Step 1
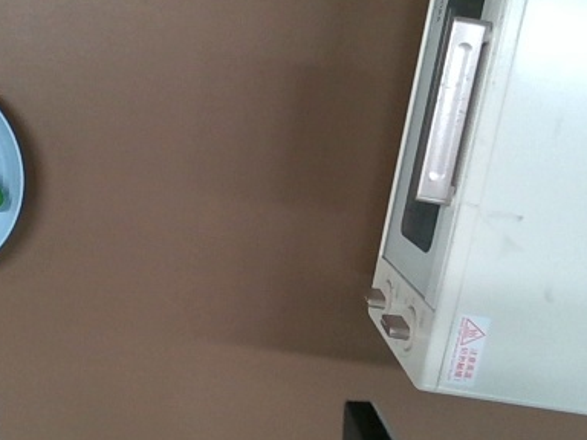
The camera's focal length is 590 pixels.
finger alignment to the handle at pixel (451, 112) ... 6.9 inches right, 3.2 inches up.
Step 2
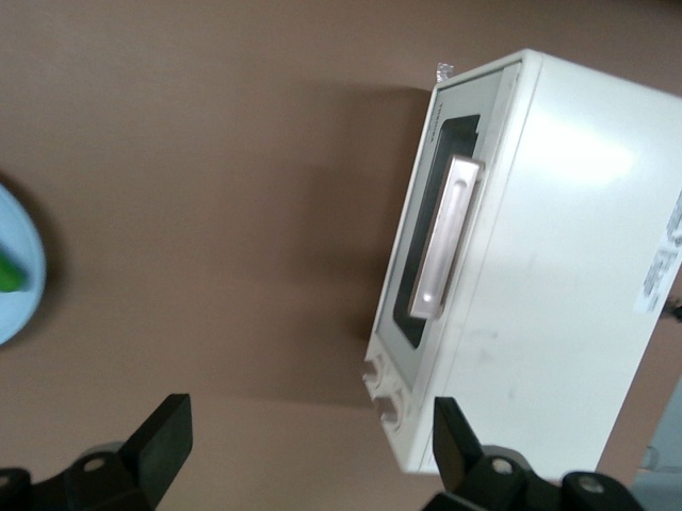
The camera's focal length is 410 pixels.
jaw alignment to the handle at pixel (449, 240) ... 3.6 inches right, 1.7 inches up.
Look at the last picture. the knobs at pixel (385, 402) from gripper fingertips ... 10.9 inches.
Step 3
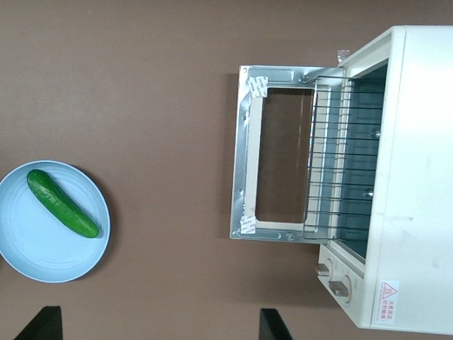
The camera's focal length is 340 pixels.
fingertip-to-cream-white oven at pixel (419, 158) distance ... 14.3 inches.
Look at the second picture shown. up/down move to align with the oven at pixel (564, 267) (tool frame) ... 0.8 inches up.
